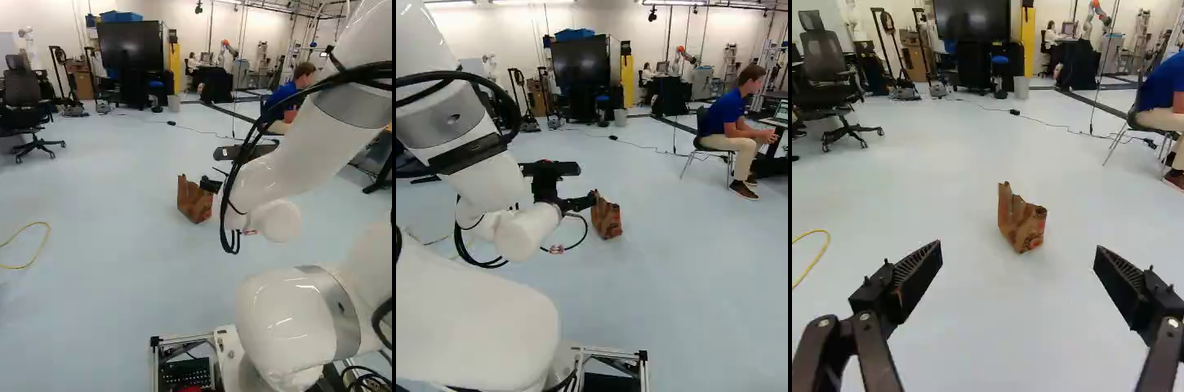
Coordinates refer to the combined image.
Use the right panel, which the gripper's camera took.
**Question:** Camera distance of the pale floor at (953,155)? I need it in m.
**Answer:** 2.26 m.

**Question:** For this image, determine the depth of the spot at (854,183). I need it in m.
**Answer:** 1.90 m.

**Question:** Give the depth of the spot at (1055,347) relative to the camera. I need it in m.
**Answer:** 0.77 m.

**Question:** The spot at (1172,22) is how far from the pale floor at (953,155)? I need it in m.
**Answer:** 8.95 m.

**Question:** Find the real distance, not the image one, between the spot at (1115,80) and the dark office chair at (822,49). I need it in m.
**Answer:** 7.03 m.

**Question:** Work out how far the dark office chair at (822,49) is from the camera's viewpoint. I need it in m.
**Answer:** 2.08 m.

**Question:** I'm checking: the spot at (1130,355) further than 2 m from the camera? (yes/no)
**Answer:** No.

